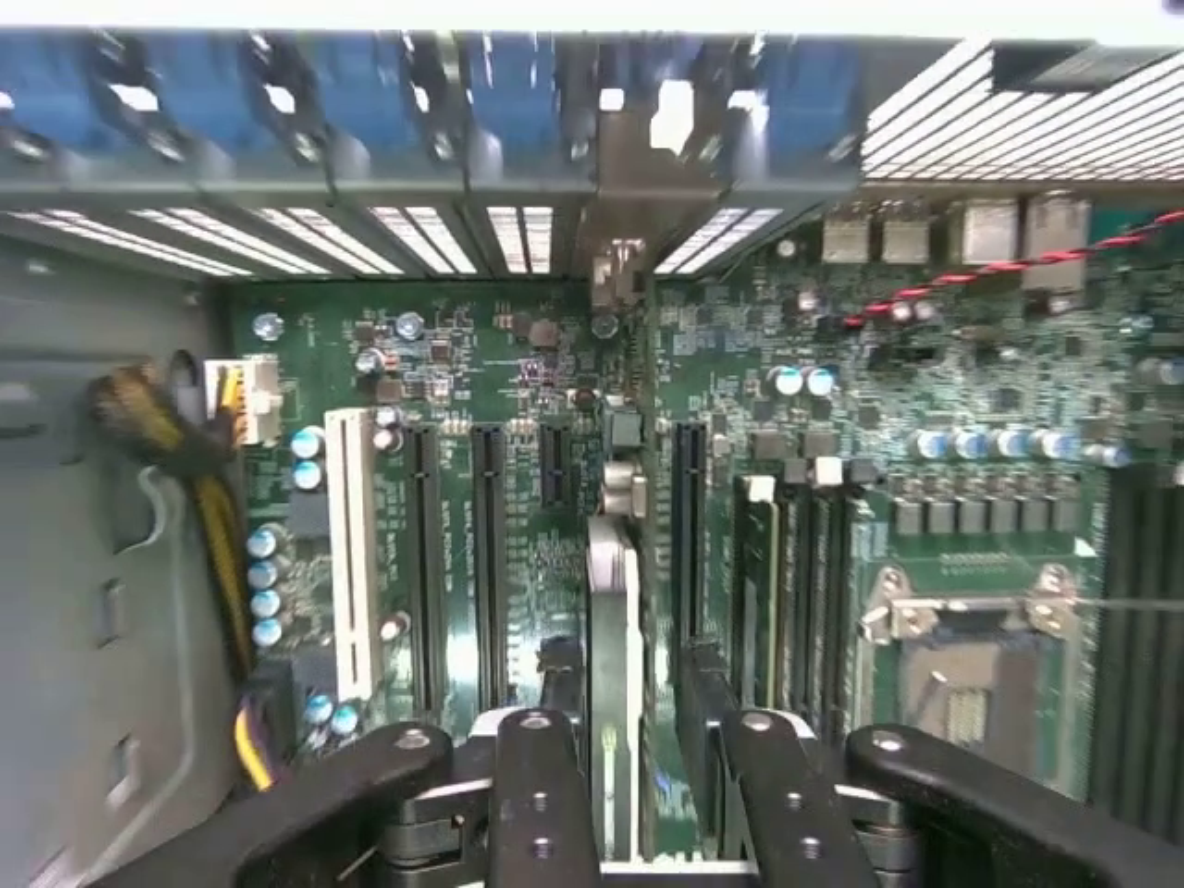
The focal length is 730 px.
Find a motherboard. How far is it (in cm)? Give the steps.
Position in the image: (807, 467)
Edge pixels: (256, 593), (1108, 496)
Span in pixels = sqrt((1108 - 256)^2 + (593 - 496)^2) = 858 px
True span ≈ 27.4 cm
Depth = focal length * true span / span in pixels = 730 * 27.4 / 858 = 23.3 cm
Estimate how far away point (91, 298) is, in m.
0.159
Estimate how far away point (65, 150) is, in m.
0.106
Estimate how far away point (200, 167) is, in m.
0.108
